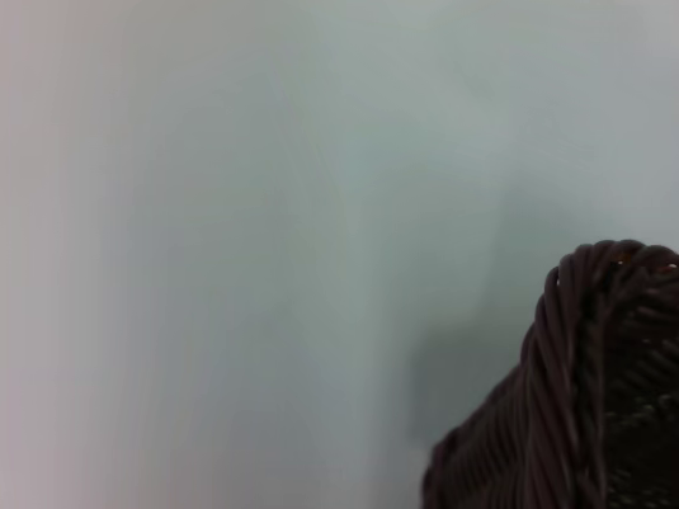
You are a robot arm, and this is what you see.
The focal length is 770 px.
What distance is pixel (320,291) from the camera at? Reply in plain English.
Roughly 29.2cm from the viewpoint.
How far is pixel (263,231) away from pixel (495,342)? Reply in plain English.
I get 10.3cm.
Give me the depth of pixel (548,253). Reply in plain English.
That's 33.9cm.
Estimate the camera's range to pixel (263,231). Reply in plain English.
That's 29.5cm.
